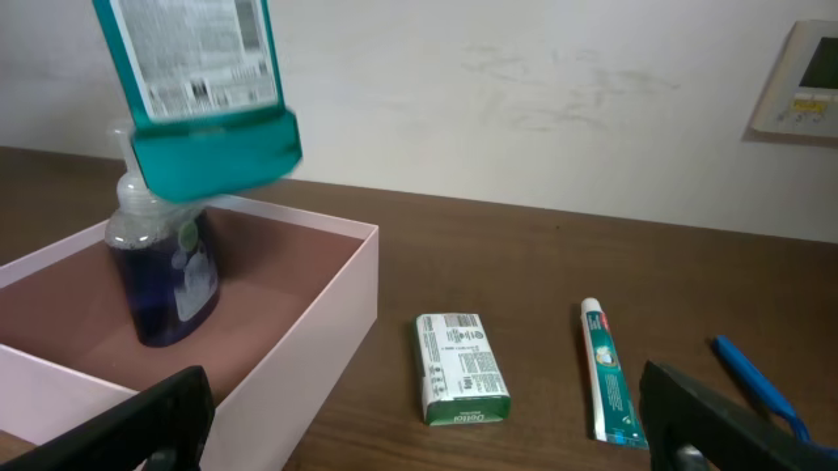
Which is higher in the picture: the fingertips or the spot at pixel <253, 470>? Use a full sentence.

In the picture, the fingertips appear higher than the spot at pixel <253, 470>.

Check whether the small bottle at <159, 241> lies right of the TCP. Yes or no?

No.

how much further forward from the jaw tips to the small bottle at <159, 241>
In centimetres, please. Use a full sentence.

Looking down the gripper's axis, the fingertips are behind the small bottle at <159, 241> by 19.4 cm.

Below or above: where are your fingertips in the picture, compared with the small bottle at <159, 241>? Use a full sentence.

In the picture, the fingertips are below the small bottle at <159, 241>.

